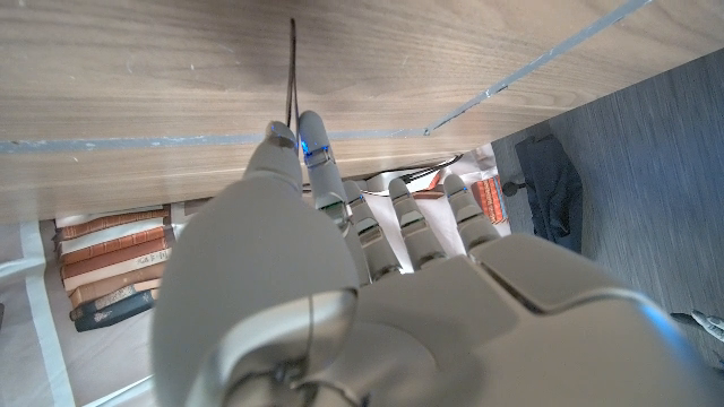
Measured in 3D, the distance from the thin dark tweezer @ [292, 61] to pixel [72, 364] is 478mm.
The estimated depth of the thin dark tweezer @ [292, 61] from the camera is 134mm.
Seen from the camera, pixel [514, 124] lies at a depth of 370mm.
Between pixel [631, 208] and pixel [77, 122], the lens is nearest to pixel [77, 122].
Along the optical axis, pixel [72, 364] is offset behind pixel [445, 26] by 202mm.
